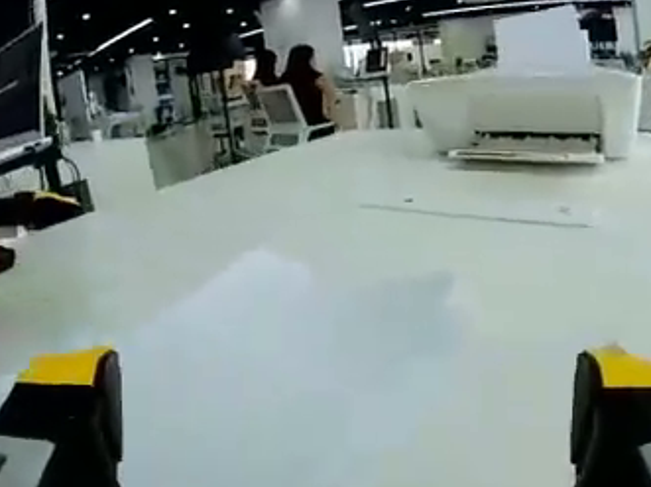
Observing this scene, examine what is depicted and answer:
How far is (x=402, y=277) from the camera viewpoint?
0.346m

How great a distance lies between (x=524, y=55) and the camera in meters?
0.802

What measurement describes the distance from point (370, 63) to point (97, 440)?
380.3 cm

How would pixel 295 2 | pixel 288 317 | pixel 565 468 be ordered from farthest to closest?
pixel 295 2, pixel 288 317, pixel 565 468

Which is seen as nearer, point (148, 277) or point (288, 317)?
point (288, 317)

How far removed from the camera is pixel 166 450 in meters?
0.193

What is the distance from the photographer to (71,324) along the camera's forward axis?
0.320 metres

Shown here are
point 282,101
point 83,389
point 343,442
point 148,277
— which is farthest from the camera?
point 282,101

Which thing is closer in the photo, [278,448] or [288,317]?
[278,448]

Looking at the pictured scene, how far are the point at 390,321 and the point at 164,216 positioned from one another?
1.441 feet

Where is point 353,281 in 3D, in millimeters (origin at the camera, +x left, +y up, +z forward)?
(-23, -33, 353)

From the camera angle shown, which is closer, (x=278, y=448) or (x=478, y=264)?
(x=278, y=448)

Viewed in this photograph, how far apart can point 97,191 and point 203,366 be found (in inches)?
78.35

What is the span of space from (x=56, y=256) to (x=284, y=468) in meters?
0.475

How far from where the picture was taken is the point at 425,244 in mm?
401

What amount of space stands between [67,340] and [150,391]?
0.118 meters

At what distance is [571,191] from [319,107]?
275.1 centimetres

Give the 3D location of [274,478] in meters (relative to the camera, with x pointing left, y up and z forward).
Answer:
(0.025, -0.114, 0.175)

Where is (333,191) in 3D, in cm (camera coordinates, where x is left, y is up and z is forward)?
(-1.2, 7.9, 62.5)

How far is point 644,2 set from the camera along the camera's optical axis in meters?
3.341

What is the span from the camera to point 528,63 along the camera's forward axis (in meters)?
0.799

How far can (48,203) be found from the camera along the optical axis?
1.000 feet

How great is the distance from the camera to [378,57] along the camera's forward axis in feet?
11.108
